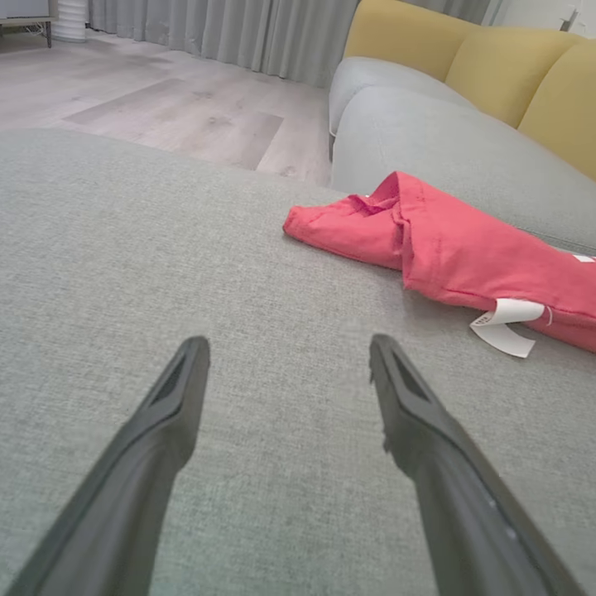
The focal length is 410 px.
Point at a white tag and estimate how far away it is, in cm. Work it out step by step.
Pixel: (513, 311)
Edge pixels: (498, 349), (513, 298)
Size in pixels = sqrt((513 - 498)^2 + (349 - 298)^2) = 53 px
True size: about 3.0 cm
Depth = focal length * true size / size in pixels = 410 * 3.0 / 53 = 23.2 cm
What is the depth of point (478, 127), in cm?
97.4
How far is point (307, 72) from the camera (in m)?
3.211
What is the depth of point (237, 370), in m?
0.177
